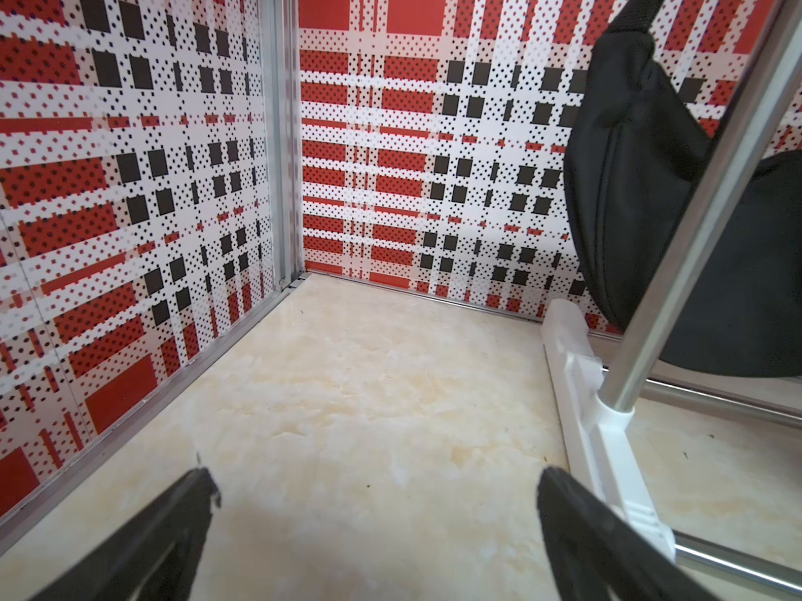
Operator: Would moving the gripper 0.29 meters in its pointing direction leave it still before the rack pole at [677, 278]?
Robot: Nope
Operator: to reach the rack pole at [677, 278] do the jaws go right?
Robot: Yep
